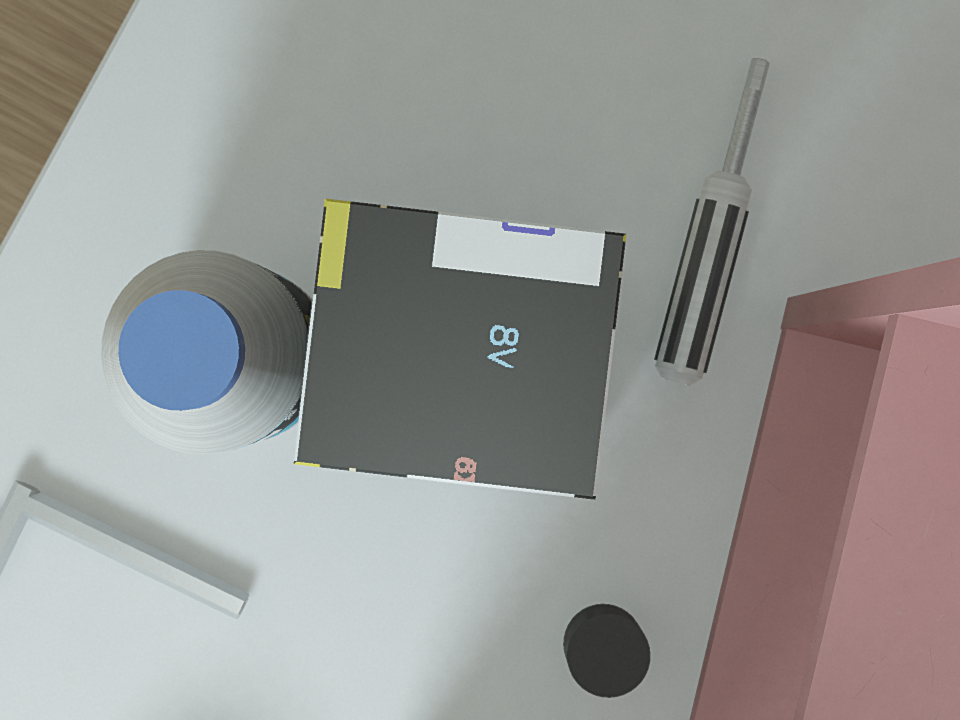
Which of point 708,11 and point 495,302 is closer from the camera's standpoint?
point 495,302

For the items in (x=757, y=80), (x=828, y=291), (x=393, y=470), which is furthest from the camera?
(x=757, y=80)

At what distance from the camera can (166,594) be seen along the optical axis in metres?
0.595

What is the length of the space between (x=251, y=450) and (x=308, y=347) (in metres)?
0.128

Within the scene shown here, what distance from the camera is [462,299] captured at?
0.475m

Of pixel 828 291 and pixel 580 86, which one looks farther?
pixel 580 86

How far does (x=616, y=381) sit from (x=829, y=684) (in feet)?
0.603

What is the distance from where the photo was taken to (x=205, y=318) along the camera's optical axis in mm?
460

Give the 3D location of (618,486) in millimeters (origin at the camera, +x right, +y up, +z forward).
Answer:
(45, -41, 595)

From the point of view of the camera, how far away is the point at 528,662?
0.595 metres

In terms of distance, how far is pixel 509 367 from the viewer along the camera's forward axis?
1.557 feet

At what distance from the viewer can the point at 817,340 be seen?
1.919ft

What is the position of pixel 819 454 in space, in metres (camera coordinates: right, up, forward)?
(0.107, -0.030, 0.585)

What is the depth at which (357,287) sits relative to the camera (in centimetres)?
47.5

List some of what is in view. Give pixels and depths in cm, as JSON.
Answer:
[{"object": "screwdriver", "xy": [710, 251], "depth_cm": 57.9}, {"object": "box", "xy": [460, 349], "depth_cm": 47.5}]

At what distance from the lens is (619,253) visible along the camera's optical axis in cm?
47.5

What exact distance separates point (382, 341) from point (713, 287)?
0.144 metres

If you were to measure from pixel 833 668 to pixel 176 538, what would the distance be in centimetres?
24.5
